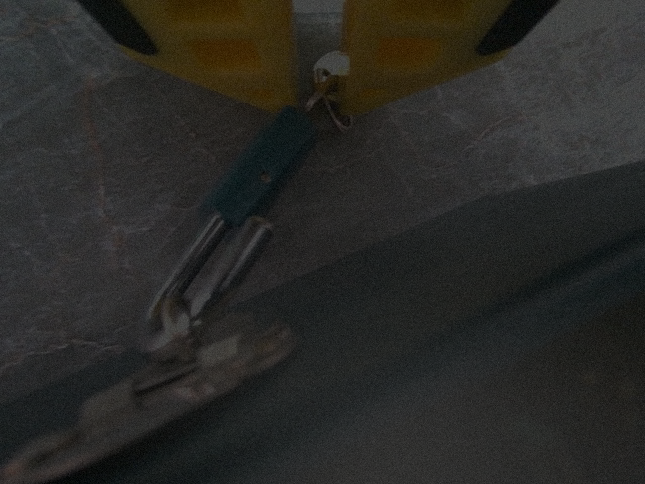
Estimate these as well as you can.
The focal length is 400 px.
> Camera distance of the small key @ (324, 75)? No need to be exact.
About 10 cm
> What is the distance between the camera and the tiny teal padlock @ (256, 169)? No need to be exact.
About 6 cm
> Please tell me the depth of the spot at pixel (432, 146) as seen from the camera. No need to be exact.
About 10 cm
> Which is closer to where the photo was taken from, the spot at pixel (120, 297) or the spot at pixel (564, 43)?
The spot at pixel (120, 297)
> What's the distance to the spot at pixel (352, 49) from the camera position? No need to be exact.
About 6 cm
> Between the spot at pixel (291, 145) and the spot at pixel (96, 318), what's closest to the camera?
The spot at pixel (291, 145)
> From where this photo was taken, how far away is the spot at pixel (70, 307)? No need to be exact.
About 9 cm
